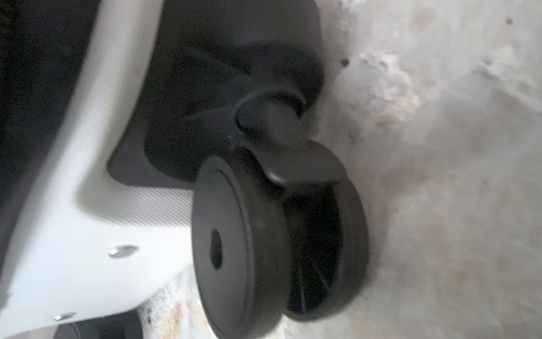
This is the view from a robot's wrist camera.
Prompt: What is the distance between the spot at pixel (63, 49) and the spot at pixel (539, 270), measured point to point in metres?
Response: 0.123

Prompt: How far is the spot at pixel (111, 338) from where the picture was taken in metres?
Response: 0.252

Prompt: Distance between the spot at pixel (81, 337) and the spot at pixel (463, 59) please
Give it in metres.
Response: 0.278

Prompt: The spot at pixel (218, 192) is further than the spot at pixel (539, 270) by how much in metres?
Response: 0.033

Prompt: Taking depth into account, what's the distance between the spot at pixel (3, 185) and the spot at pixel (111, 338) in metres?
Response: 0.196

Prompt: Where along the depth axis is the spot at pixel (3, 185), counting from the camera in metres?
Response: 0.096

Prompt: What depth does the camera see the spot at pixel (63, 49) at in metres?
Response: 0.080

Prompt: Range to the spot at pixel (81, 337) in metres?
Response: 0.247

